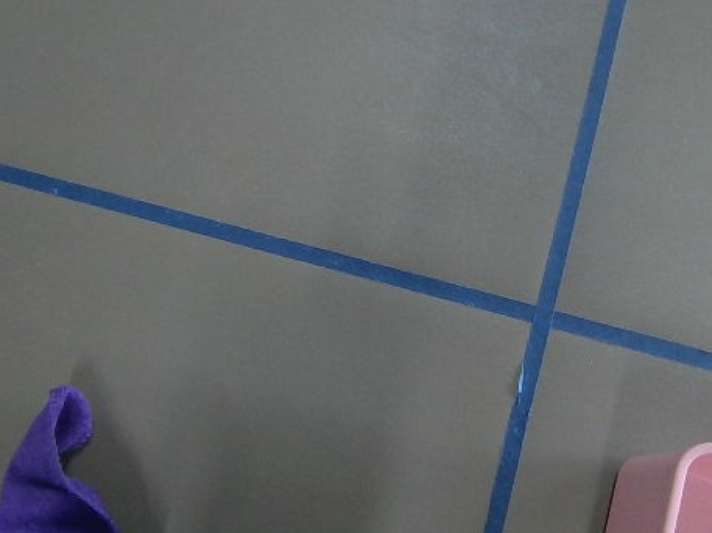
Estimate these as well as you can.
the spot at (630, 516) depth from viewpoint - 32.7 centimetres
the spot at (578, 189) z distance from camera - 40.3 centimetres
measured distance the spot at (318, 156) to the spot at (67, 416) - 19.2 centimetres
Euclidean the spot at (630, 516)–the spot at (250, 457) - 19.1 centimetres
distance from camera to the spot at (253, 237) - 40.5 centimetres
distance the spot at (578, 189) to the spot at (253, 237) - 18.6 centimetres
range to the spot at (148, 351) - 39.6 centimetres
